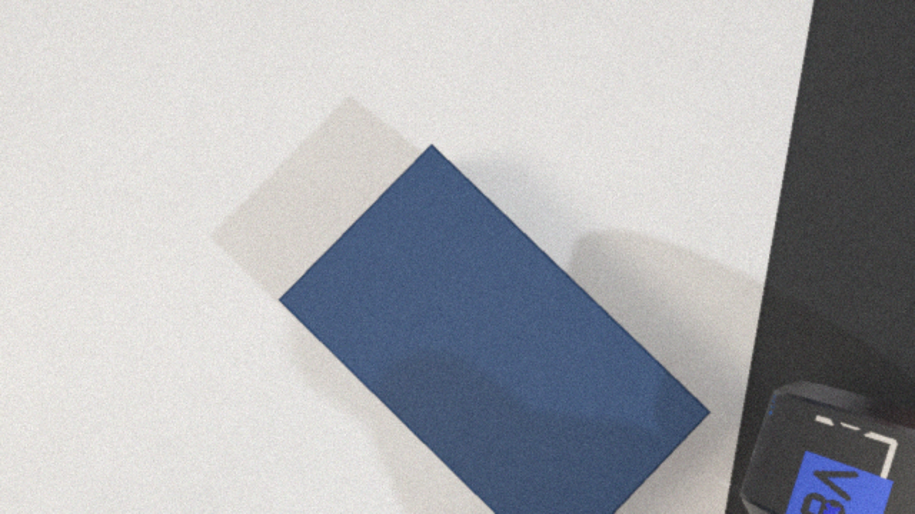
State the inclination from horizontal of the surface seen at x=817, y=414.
approx. 66 deg
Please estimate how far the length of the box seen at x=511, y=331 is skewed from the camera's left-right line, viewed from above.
approx. 44 deg
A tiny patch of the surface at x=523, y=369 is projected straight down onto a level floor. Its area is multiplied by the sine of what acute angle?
approx. 90 deg
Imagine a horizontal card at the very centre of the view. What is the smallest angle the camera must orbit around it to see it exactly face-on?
approx. 4 deg
